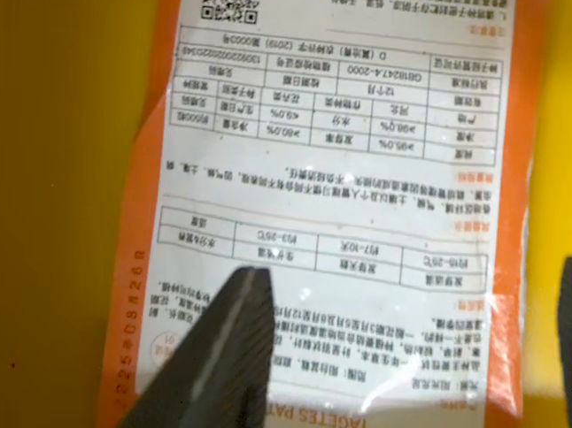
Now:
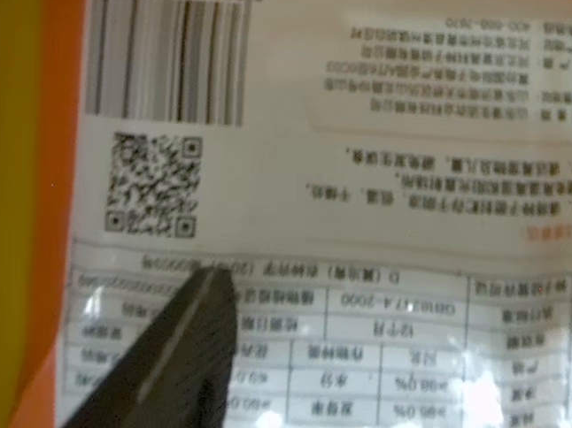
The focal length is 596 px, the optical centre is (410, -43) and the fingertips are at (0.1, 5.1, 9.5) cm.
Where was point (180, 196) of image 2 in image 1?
out of view
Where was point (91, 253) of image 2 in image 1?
[191, 33]
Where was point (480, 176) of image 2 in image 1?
out of view
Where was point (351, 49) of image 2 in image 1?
out of view
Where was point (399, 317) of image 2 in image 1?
[385, 83]
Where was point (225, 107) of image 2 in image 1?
out of view
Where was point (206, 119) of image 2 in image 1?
out of view
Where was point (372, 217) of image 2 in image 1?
[369, 16]
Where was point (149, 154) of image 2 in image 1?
out of view
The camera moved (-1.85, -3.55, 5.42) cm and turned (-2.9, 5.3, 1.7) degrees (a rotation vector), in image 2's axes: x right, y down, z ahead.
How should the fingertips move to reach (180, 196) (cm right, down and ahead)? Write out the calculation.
In image 1: out of view, so can't triangulate
Depth by eye ≈ 10.6 cm
Right of the camera ≈ -4.1 cm
Down from the camera ≈ 4.0 cm
Offset = (right, down, depth) - fingertips = (-4.1, 4.0, 10.6) - (0.1, 5.1, 9.5) = (-4.2, -1.1, 1.1) cm
Between the fingers? maybe
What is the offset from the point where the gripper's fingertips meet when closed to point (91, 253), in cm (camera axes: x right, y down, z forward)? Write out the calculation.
In image 1: (191, 33)
Lens distortion: small
With the camera's turn undone = (191, 33) rotated by (2.9, -5.3, -1.7) degrees = (129, 12)
Disparity in y = 12 - 253 = -241 px
Pixels from centre = 12 - (-43) = 55 px
Depth = (focal length × move down - pixels from centre × move ahead) / disparity = (596 × (-3.55) - 55 × 5.42) / (-241) = (-2115.8 - 298.1) / (-241) = -2413.9 / (-241) = 10.0 cm
Right of the camera ≈ -5.4 cm
Down from the camera ≈ 4.7 cm
Offset = (right, down, depth) - fingertips = (-5.4, 4.7, 10.0) - (0.1, 5.1, 9.5) = (-5.5, -0.4, 0.5) cm
Between the fingers? no
